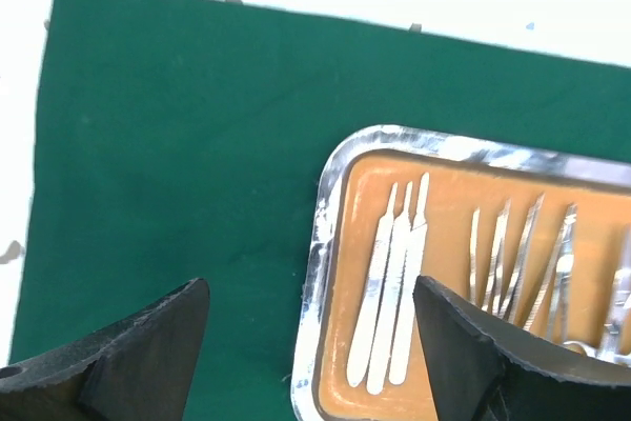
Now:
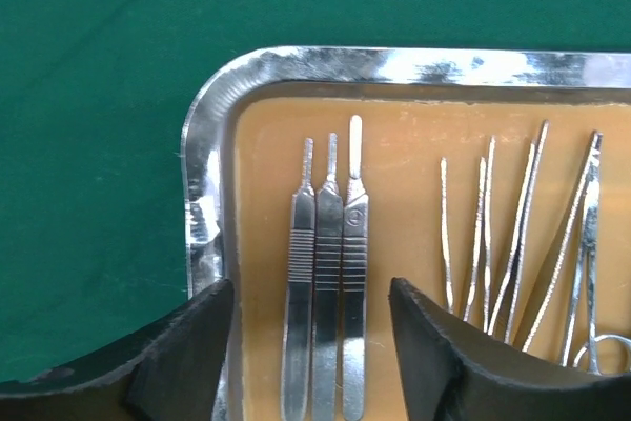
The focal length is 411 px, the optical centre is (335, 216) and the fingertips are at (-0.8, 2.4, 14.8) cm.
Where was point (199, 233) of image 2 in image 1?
[319, 234]
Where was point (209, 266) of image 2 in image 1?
[322, 257]
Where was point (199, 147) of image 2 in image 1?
[329, 180]
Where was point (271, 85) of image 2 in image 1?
[379, 149]
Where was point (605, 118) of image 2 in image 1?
[576, 197]
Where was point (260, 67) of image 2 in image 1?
[374, 138]
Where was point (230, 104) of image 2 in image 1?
[352, 157]
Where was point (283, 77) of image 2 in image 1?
[386, 145]
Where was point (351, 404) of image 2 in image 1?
[397, 372]
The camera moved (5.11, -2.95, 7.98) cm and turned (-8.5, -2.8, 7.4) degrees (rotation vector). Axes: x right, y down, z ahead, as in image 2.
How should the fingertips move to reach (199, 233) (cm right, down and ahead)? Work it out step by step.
Same point in image 1: (319, 234)
Lens distortion: small
With the camera's turn undone = (319, 234) rotated by (8.5, 2.8, -7.4) degrees = (338, 174)
Shift in x = 338 - 199 = 139 px
Pixels from centre = 338 - 335 = 3 px
Depth = (focal length × move right - pixels from centre × move ahead) / shift = (411 × 5.11 - 3 × 7.98) / 139 = (2100.21 - 23.94) / 139 = 2076.27 / 139 = 14.9 cm
Right of the camera = (x - centre x) × depth / focal length = (199 - 335) × 14.9 / 411 = -4.9 cm
Down from the camera = (y - centre y) × depth / focal length = (233 - 216) × 14.9 / 411 = 0.6 cm
Offset = (right, down, depth) - fingertips = (-4.9, 0.6, 14.9) - (-0.8, 2.4, 14.8) = (-4.1, -1.8, 0.1) cm
Would the fingertips close on that exact spot? no
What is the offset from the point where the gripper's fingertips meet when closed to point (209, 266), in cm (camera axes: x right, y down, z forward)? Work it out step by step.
Same point in image 1: (322, 257)
Lens distortion: small
With the camera's turn undone = (322, 257) rotated by (8.5, 2.8, -7.4) degrees = (344, 196)
Shift in x = 344 - 209 = 135 px
Pixels from centre = 344 - 335 = 9 px
Depth = (focal length × move right - pixels from centre × move ahead) / shift = (411 × 5.11 - 9 × 7.98) / 135 = (2100.21 - 71.82) / 135 = 2028.39 / 135 = 15.0 cm
Right of the camera = (x - centre x) × depth / focal length = (209 - 335) × 15.0 / 411 = -4.6 cm
Down from the camera = (y - centre y) × depth / focal length = (266 - 216) × 15.0 / 411 = 1.8 cm
Offset = (right, down, depth) - fingertips = (-4.6, 1.8, 15.0) - (-0.8, 2.4, 14.8) = (-3.8, -0.6, 0.2) cm
Would the fingertips close on that exact spot? maybe
